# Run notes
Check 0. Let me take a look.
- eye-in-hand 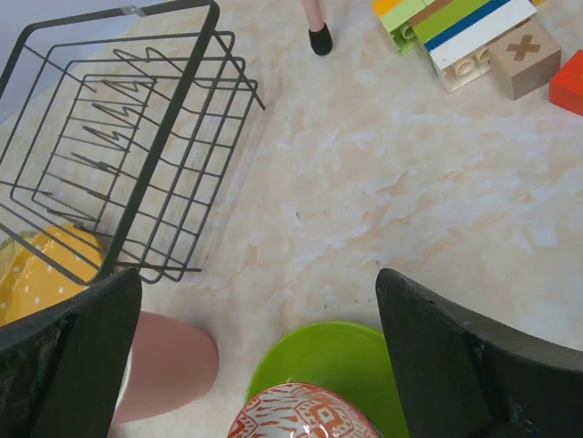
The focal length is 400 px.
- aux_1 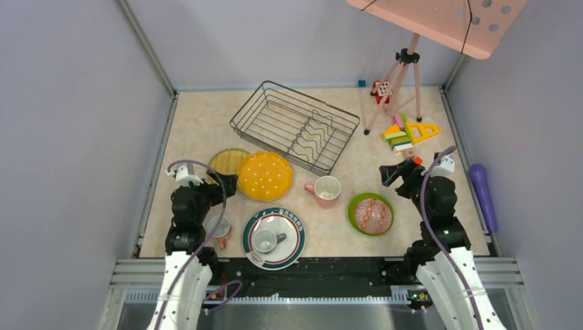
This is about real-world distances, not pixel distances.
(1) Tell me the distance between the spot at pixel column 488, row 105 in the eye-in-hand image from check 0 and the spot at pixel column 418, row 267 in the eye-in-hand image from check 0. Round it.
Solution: 0.13 m
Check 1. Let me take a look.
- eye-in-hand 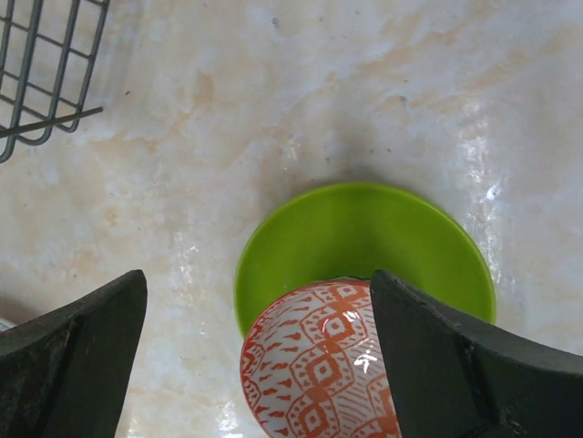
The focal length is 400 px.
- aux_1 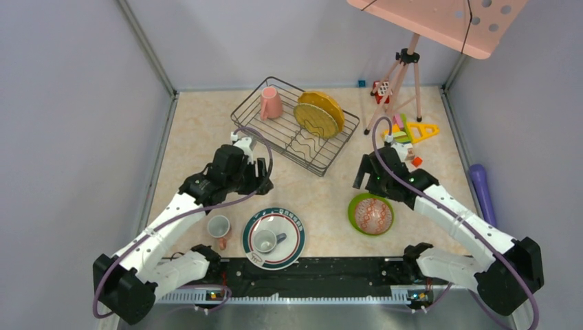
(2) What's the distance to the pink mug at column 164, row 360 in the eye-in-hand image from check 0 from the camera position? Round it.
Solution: 0.28 m
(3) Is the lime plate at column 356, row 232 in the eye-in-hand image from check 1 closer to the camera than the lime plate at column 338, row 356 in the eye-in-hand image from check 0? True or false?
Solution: true
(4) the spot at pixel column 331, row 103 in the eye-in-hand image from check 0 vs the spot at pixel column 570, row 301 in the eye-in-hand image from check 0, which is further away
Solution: the spot at pixel column 331, row 103 in the eye-in-hand image from check 0
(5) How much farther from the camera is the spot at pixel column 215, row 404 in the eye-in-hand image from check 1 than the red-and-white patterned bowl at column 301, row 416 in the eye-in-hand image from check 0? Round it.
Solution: 0.07 m
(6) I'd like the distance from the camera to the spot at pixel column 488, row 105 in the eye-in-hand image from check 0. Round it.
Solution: 0.29 m
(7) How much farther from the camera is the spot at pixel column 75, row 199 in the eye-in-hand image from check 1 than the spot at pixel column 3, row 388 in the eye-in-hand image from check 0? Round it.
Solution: 0.21 m
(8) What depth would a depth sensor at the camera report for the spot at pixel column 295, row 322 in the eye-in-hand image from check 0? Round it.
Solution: 0.32 m
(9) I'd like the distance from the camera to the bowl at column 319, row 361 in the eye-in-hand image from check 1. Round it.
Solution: 0.25 m
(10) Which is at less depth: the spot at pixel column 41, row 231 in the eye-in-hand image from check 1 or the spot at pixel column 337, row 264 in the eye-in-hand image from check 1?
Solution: the spot at pixel column 337, row 264 in the eye-in-hand image from check 1
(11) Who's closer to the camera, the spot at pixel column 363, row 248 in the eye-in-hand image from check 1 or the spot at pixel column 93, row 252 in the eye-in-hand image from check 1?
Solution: the spot at pixel column 363, row 248 in the eye-in-hand image from check 1
